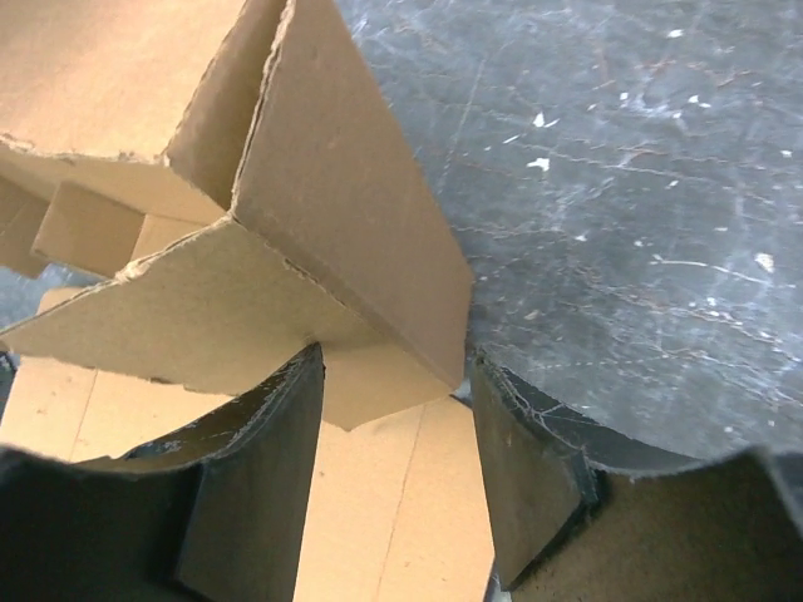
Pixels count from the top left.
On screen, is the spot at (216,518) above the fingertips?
nope
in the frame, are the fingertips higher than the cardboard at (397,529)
yep
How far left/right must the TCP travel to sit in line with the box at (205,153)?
left by 3.5 cm
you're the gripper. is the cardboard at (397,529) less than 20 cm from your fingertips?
yep
